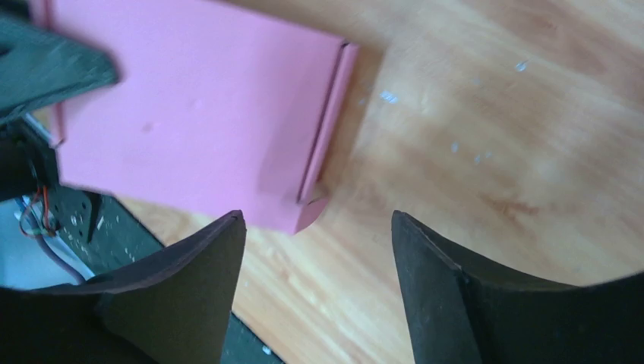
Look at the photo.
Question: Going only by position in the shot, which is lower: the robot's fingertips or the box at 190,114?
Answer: In the shot, the robot's fingertips appear lower than the box at 190,114.

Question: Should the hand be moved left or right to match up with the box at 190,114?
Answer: I'd say left.

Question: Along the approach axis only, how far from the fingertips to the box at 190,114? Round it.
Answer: 4 cm ahead.

